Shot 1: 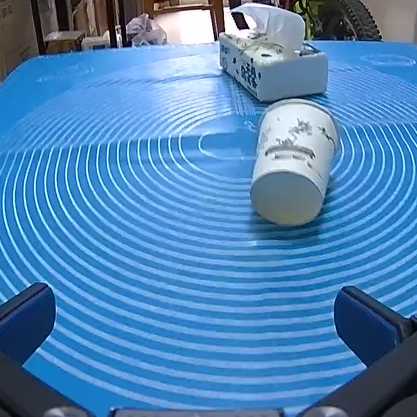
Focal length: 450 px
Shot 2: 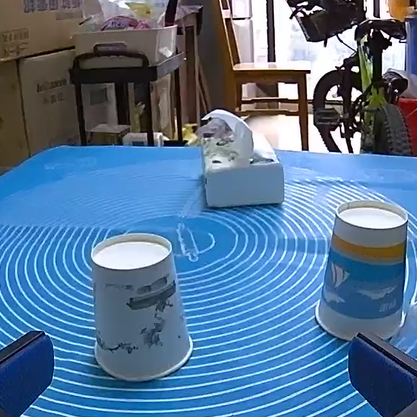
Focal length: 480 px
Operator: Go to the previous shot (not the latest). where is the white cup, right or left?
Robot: Right
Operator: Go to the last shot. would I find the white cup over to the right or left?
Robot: Left
